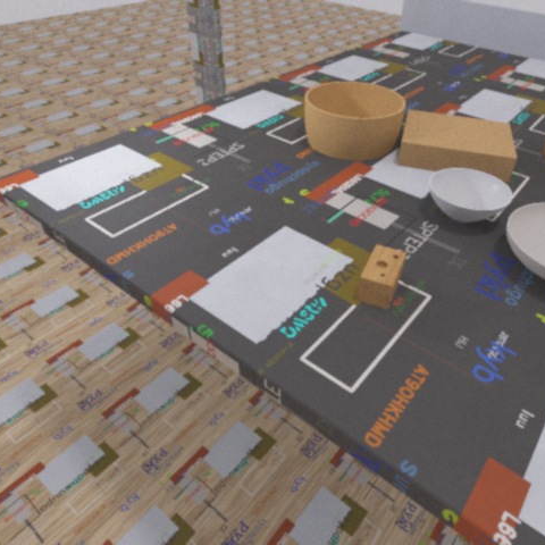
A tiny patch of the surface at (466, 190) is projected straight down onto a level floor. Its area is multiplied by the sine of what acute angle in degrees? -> around 43°
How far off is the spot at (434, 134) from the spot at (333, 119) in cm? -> around 18.3 centimetres
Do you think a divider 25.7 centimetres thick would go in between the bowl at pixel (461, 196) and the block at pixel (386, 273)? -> no
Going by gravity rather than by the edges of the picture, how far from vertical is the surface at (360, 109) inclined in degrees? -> around 8°
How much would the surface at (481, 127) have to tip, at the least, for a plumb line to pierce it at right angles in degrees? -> around 0°
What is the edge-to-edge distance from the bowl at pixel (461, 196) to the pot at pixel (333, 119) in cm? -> around 13.8 centimetres
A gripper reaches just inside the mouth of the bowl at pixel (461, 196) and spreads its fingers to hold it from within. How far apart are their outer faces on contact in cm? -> around 11.3 centimetres
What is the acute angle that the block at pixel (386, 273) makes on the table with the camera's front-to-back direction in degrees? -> around 26°
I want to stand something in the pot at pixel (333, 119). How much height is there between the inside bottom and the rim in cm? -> around 7.2 centimetres
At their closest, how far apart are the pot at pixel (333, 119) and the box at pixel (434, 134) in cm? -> around 0.7 centimetres
